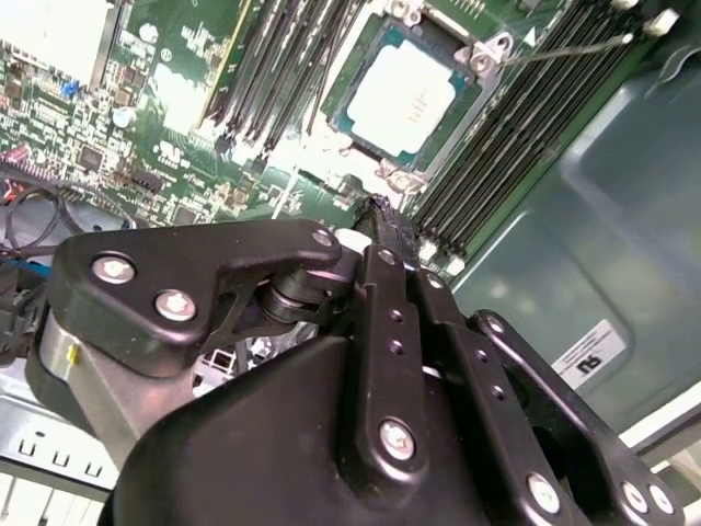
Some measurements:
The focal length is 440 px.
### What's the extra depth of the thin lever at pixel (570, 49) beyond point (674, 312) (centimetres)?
6.6

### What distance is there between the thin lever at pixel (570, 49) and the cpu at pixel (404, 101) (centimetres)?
8.4

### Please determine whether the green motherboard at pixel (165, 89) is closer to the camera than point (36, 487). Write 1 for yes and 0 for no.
1

